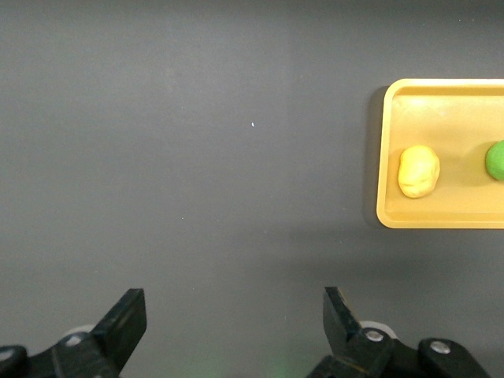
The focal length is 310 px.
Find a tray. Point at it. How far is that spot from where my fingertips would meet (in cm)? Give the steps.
Where the fingertips would meet: at (235, 307), depth ≈ 16.4 cm
Tray: at (453, 116), depth ≈ 54.6 cm
Forward = object depth - fingertip depth = 54.6 - 16.4 = 38.2 cm
Right of the fingertips ≈ 37.0 cm
Down from the fingertips ≈ -20.0 cm
Distance = √(forward² + right² + down²) = √(38.2² + 37.0² + (-20.0)²) = 56.8 cm
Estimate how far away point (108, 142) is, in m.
0.558
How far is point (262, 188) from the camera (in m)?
0.571
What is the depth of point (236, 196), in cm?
57.4
